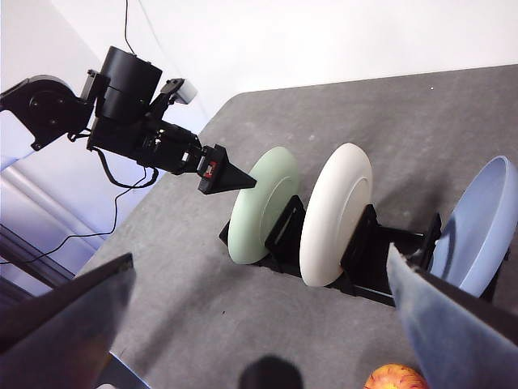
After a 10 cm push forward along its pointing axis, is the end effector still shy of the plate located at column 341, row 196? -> Yes
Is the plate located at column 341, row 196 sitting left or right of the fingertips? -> Right
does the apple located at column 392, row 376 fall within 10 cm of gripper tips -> No
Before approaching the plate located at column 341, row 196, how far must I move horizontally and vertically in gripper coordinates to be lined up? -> 8.3 cm to the right / 7.5 cm down
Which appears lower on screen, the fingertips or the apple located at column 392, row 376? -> The apple located at column 392, row 376
